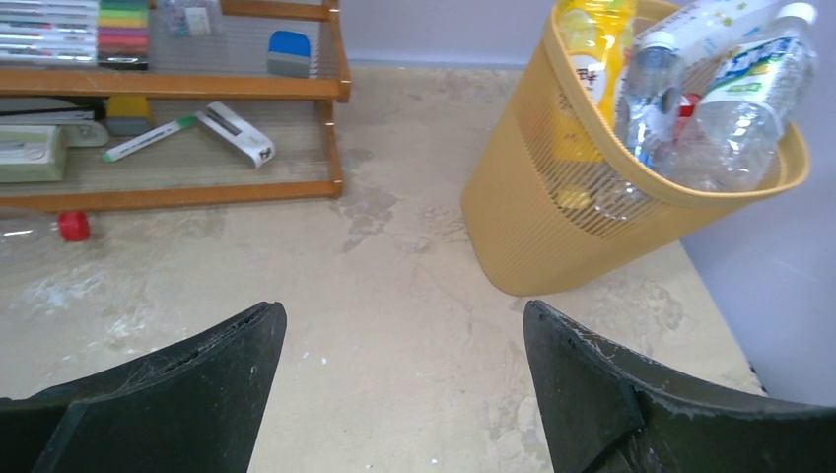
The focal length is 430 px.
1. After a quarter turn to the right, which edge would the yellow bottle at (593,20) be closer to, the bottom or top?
Bottom
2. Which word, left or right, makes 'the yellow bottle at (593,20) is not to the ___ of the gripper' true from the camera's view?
Left
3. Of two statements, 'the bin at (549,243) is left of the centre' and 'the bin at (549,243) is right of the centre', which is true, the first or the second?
The second
